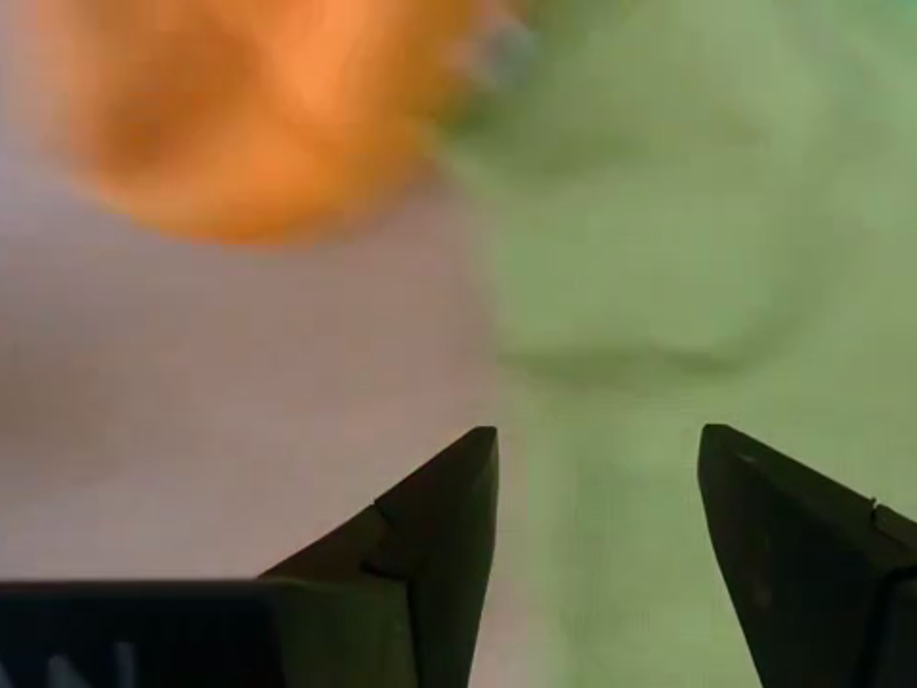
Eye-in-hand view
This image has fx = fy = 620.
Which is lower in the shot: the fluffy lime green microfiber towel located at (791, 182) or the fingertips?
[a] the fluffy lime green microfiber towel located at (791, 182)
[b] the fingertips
b
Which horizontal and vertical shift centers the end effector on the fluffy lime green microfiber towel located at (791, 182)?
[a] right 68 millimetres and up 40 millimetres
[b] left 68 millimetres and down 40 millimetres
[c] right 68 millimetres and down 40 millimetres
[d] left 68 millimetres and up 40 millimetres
a
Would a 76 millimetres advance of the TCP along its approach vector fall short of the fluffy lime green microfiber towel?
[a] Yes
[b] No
a
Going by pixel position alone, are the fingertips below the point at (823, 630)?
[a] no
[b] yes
a
